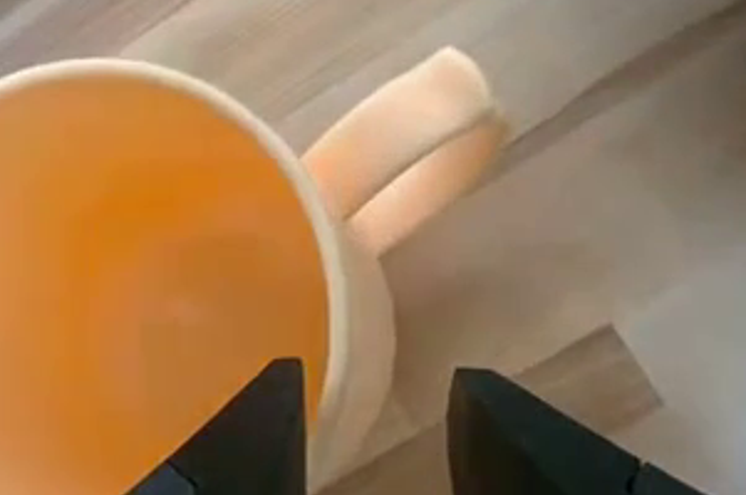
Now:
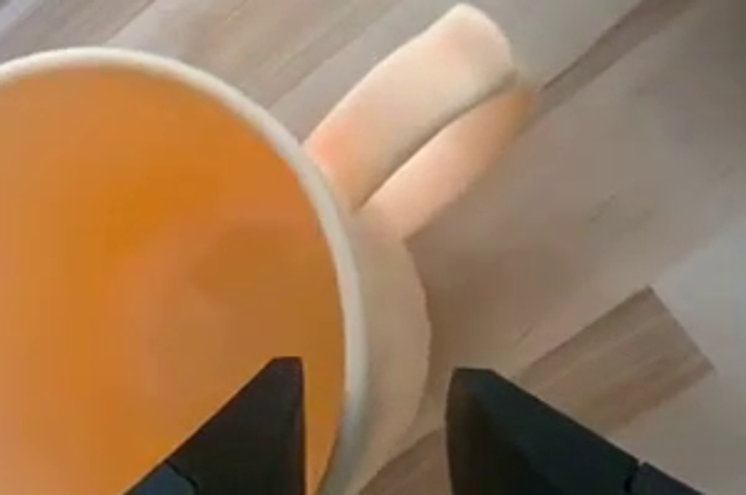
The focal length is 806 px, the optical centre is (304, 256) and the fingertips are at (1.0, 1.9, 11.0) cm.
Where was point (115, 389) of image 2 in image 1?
[107, 381]
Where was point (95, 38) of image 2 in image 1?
[111, 45]
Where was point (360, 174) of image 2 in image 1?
[351, 190]
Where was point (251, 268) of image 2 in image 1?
[243, 275]
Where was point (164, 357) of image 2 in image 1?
[155, 353]
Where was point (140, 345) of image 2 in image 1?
[134, 340]
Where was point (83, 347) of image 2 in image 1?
[83, 338]
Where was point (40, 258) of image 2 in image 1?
[56, 251]
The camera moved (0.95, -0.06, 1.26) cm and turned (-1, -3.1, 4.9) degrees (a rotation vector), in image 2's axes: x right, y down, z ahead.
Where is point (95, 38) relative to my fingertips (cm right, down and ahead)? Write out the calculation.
In image 1: (111, 45)
Lens distortion: small
Without the rotation = (111, 45) rotated by (1, 3.1, -4.9) degrees = (138, 48)
Parallax in x = 138 - 95 = 43 px
Pixels from centre = 138 - 304 = -166 px
Depth = (focal length · move right - pixels from centre · move ahead) / parallax = (806 · 0.95 - (-166) · 1.26) / 43 = (765.7 - (-209.16)) / 43 = 974.86 / 43 = 22.7 cm
Right of the camera = (x - centre x) · depth / focal length = (95 - 304) · 22.7 / 806 = -5.9 cm
Down from the camera = (y - centre y) · depth / focal length = (38 - 256) · 22.7 / 806 = -6.1 cm
From the fingertips = (right, down, depth) - fingertips = (-5.9, -6.1, 22.7) - (1.0, 1.9, 11.0) = (-6.9, -8.0, 11.7) cm
Between the fingers? no
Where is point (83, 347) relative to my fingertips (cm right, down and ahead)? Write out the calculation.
In image 1: (83, 338)
Lens distortion: small
Without the rotation = (83, 338) rotated by (1, 3.1, -4.9) degrees = (137, 339)
Parallax in x = 137 - 83 = 54 px
Pixels from centre = 137 - 304 = -167 px
Depth = (focal length · move right - pixels from centre · move ahead) / parallax = (806 · 0.95 - (-167) · 1.26) / 54 = (765.7 - (-210.42)) / 54 = 976.12 / 54 = 18.1 cm
Right of the camera = (x - centre x) · depth / focal length = (83 - 304) · 18.1 / 806 = -5.0 cm
Down from the camera = (y - centre y) · depth / focal length = (347 - 256) · 18.1 / 806 = 2.0 cm
From the fingertips = (right, down, depth) - fingertips = (-5.0, 2.0, 18.1) - (1.0, 1.9, 11.0) = (-6.0, 0.1, 7.1) cm
Between the fingers? no
